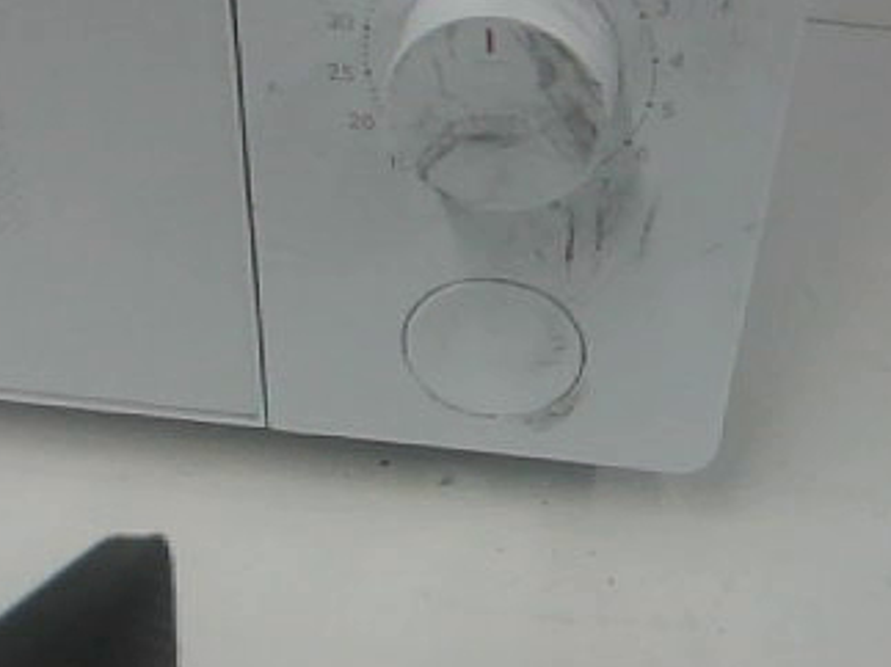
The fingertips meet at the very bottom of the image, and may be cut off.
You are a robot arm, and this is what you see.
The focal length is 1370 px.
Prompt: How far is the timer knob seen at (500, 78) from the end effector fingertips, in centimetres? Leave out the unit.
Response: 11.1

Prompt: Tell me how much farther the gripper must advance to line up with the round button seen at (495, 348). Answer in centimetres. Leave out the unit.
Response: 14.4

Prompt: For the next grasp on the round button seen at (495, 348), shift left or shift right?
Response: left

